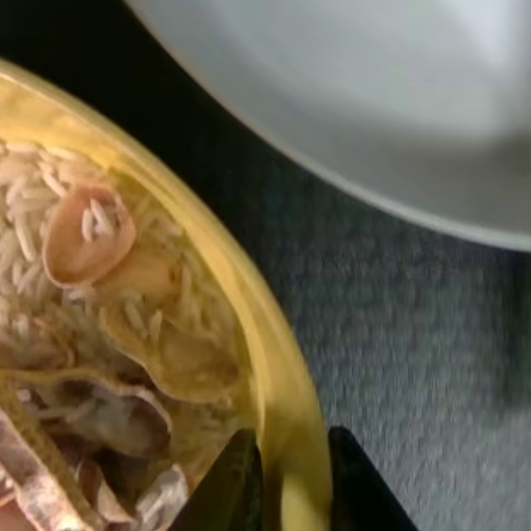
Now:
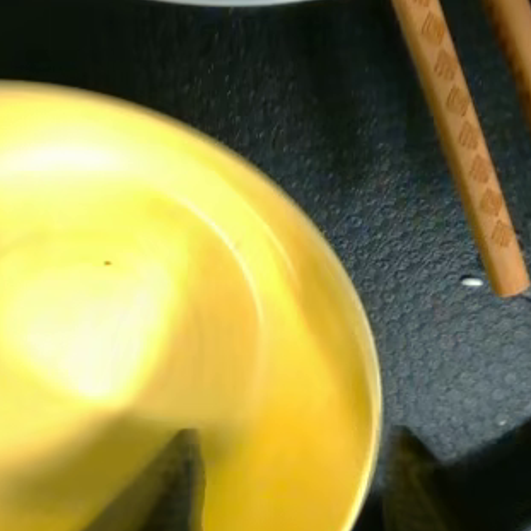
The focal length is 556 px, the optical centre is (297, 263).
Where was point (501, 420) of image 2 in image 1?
out of view
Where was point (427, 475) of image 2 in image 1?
on the gripper
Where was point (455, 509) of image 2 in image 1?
on the gripper
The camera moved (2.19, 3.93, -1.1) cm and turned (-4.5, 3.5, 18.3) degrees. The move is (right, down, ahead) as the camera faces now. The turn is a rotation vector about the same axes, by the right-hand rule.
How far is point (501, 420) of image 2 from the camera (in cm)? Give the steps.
Same point in image 1: out of view, so can't triangulate
Depth by eye ≈ 17.4 cm
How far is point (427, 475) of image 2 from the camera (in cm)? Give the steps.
Same point in image 1: it moves with the camera, so can't triangulate
Depth by eye ≈ 7.5 cm
